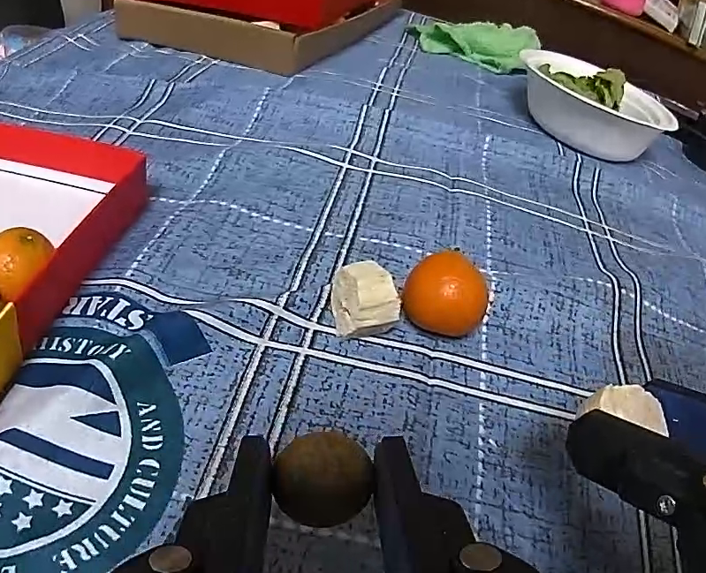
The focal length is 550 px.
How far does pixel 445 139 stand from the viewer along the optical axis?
371 mm

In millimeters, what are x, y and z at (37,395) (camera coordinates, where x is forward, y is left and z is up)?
(164, 109, -37)

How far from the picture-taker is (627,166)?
1.360 ft

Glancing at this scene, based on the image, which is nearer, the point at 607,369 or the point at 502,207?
the point at 607,369

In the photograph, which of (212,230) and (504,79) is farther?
(504,79)

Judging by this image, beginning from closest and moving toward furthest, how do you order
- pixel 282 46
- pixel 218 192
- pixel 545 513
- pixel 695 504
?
pixel 695 504 → pixel 545 513 → pixel 218 192 → pixel 282 46

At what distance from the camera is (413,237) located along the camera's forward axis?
276mm

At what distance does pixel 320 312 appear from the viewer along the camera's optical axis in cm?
22.4

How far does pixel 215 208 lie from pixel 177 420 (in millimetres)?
125

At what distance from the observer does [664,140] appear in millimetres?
507

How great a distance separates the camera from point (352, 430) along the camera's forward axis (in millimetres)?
182

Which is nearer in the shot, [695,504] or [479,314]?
[695,504]

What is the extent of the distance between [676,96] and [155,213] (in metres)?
0.836

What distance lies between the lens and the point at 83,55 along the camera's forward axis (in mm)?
413

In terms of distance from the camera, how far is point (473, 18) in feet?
2.652

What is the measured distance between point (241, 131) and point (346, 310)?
18.0 centimetres

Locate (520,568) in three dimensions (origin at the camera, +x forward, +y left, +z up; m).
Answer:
(0.075, -0.027, -0.044)

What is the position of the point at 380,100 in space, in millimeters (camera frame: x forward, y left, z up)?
(404, -23, 144)

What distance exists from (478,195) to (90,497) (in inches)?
10.36

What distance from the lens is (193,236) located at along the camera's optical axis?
246mm

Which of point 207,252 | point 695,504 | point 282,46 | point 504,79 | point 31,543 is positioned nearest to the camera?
point 695,504

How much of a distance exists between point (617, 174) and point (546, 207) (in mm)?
120

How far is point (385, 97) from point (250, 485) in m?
0.370
